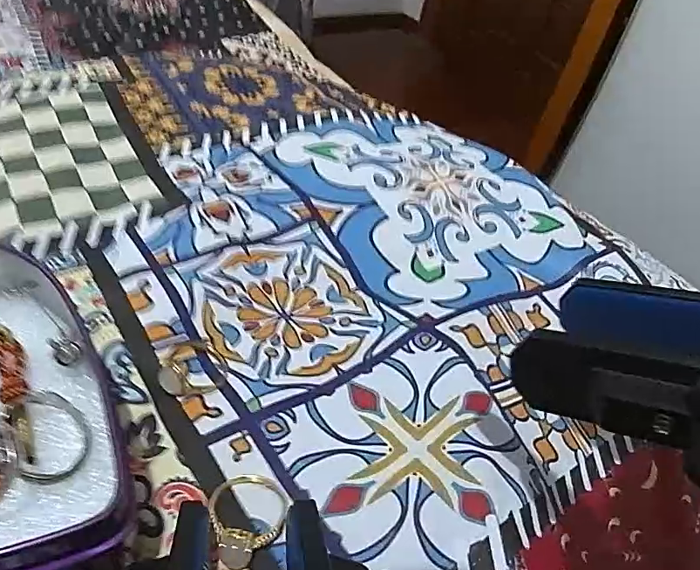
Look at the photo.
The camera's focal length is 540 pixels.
Out of pixel x=95, y=130 and pixel x=519, y=197, closest to the camera is pixel x=95, y=130.
Between pixel x=309, y=466 and pixel x=108, y=264, the object deeper in the scene is pixel x=108, y=264.
The 3D distance between pixel x=95, y=130 and pixel x=405, y=525 comes to twenty centimetres.
Ranking pixel x=600, y=291 and pixel x=118, y=216 by depth, the farther comes out as pixel x=118, y=216.
